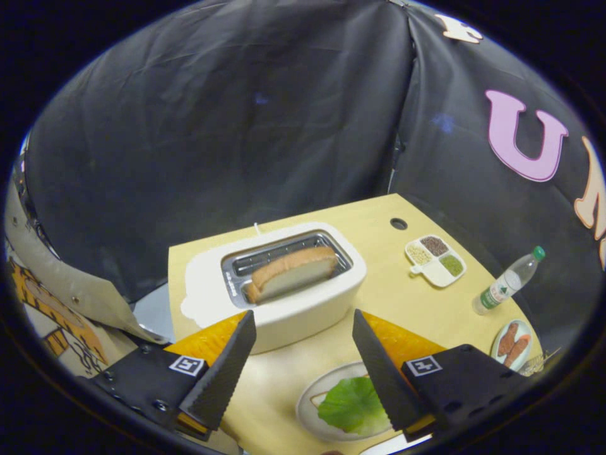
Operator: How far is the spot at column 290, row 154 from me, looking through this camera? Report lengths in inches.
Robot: The spot at column 290, row 154 sits about 26.7 in away.
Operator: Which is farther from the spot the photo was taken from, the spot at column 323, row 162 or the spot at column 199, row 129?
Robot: The spot at column 323, row 162 is further.
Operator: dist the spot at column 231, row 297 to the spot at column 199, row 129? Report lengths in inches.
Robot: approx 23.0 in
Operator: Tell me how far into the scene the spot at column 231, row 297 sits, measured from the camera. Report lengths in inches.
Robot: Looks like 7.6 in.
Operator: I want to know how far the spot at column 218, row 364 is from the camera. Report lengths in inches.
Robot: 2.7 in, roughly.
